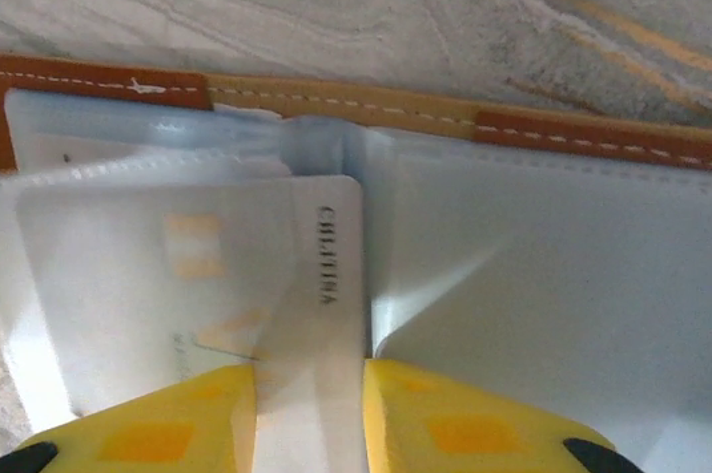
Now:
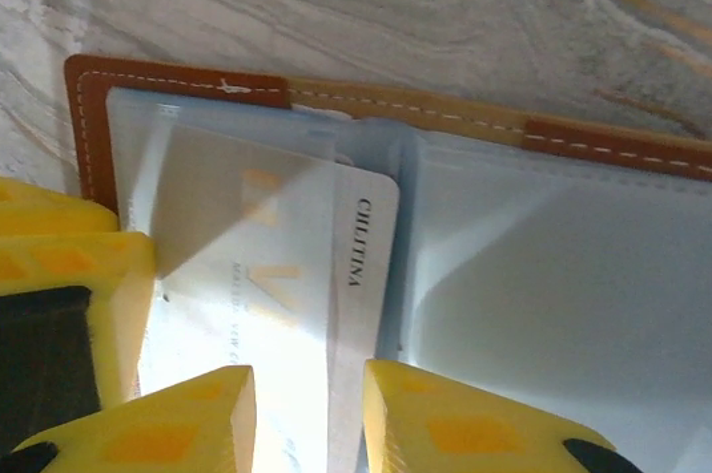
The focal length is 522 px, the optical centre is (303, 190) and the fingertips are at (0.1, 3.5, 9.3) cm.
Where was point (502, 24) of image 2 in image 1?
[410, 10]
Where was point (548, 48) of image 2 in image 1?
[459, 35]
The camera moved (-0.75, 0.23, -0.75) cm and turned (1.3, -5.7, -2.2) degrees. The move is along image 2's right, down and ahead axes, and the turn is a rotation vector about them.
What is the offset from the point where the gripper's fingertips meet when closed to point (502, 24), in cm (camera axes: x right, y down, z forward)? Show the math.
Same point in image 1: (410, 10)
Lens distortion: small
With the camera's turn undone = (410, 10) rotated by (-1.3, 5.7, 2.2) degrees = (471, 24)
Parallax in x = 471 - 502 = -31 px
Pixels from centre = 471 - 303 = 168 px
Depth = (focal length · move right - pixels from centre · move ahead) / parallax = (522 · (-0.75) - 168 · (-0.75)) / (-31) = (-391.5 - (-126)) / (-31) = -265.5 / (-31) = 8.6 cm
Right of the camera = (x - centre x) · depth / focal length = (502 - 303) · 8.6 / 522 = 3.3 cm
Down from the camera = (y - centre y) · depth / focal length = (24 - 190) · 8.6 / 522 = -2.7 cm
From the fingertips = (right, down, depth) - fingertips = (3.3, -2.7, 8.6) - (0.1, 3.5, 9.3) = (3.2, -6.2, -0.7) cm
Between the fingers? no
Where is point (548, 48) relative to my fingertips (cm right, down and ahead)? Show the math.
Same point in image 1: (459, 35)
Lens distortion: small
With the camera's turn undone = (459, 35) rotated by (-1.3, 5.7, 2.2) degrees = (522, 50)
Parallax in x = 522 - 548 = -26 px
Pixels from centre = 522 - 303 = 219 px
Depth = (focal length · move right - pixels from centre · move ahead) / parallax = (522 · (-0.75) - 219 · (-0.75)) / (-26) = (-391.5 - (-164.25)) / (-26) = -227.25 / (-26) = 8.7 cm
Right of the camera = (x - centre x) · depth / focal length = (548 - 303) · 8.7 / 522 = 4.1 cm
Down from the camera = (y - centre y) · depth / focal length = (48 - 190) · 8.7 / 522 = -2.4 cm
From the fingertips = (right, down, depth) - fingertips = (4.1, -2.4, 8.7) - (0.1, 3.5, 9.3) = (4.0, -5.9, -0.6) cm
Between the fingers? no
